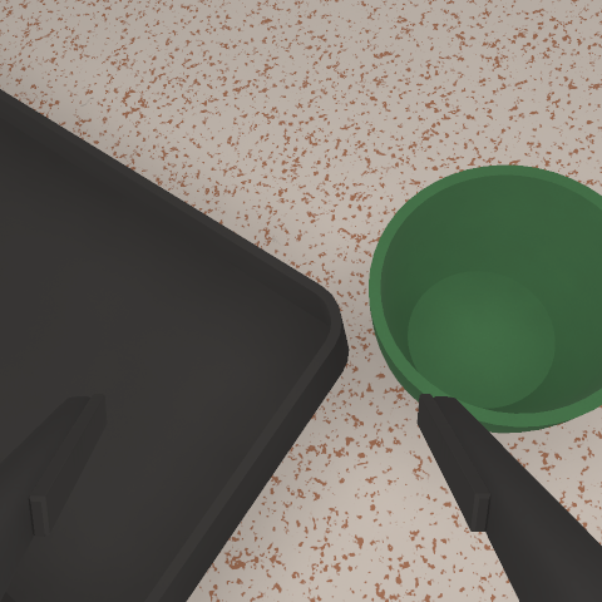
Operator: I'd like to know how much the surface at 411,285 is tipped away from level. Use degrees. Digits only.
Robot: 71
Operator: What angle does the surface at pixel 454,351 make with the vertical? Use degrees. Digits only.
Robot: 90
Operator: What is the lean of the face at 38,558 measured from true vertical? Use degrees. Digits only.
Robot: 90
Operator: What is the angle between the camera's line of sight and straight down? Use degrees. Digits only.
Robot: 20
